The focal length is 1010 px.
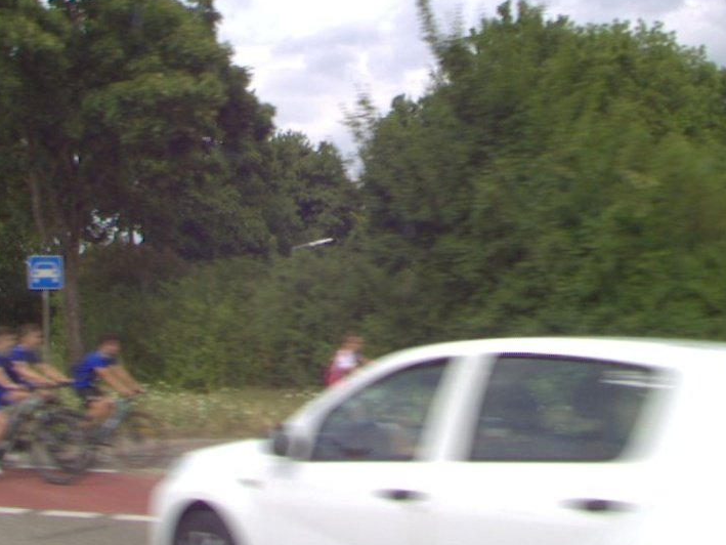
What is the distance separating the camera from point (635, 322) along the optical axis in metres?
14.1

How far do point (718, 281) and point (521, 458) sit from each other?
35.0 feet

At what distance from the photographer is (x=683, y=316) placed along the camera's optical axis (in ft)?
45.9

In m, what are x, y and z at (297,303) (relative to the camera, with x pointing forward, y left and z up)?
(19.66, 1.30, -0.60)

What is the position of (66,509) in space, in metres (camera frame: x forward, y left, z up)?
(9.03, 2.72, -2.09)

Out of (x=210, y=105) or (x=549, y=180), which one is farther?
(x=210, y=105)

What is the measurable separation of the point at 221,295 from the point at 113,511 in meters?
13.5

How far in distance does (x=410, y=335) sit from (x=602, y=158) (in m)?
4.95

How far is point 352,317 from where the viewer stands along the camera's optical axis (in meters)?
19.4

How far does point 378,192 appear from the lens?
17.2 metres

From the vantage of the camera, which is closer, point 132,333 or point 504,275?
point 504,275

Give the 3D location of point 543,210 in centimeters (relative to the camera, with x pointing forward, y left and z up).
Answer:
(1526, -269, 88)

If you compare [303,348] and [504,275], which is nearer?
[504,275]

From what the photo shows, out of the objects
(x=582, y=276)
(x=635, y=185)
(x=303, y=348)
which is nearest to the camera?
(x=635, y=185)

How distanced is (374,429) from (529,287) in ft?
34.2

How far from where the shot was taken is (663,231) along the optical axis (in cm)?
1473

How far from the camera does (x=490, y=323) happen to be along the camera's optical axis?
50.9ft

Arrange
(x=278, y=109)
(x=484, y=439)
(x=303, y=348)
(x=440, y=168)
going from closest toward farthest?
(x=484, y=439) < (x=440, y=168) < (x=303, y=348) < (x=278, y=109)

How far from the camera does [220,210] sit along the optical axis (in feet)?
137

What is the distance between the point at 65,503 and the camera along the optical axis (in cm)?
938

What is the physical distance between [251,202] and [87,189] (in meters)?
23.5

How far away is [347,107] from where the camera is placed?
1672cm

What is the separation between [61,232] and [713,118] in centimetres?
2767
